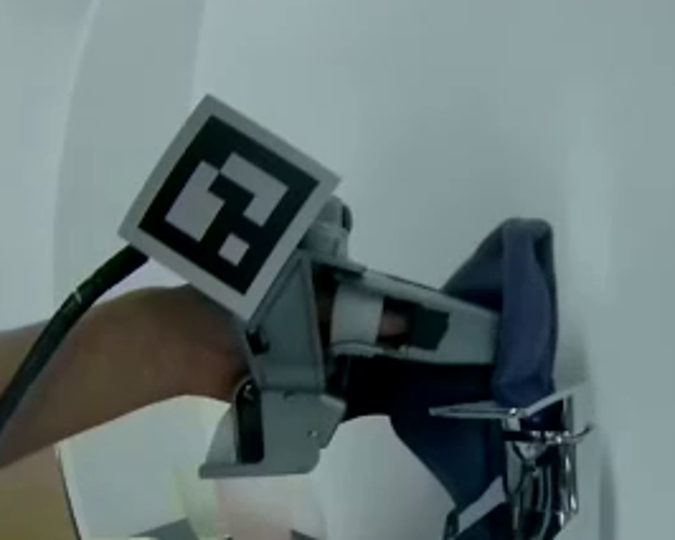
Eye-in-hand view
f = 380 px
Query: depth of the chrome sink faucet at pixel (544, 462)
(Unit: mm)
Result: 138
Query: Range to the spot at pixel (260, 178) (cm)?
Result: 14.3
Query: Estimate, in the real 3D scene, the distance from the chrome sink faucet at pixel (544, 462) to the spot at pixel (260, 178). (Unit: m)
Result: 0.166
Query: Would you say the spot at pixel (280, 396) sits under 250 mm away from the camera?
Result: Yes.
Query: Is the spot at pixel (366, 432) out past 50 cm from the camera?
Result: No.
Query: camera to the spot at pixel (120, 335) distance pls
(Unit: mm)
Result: 168
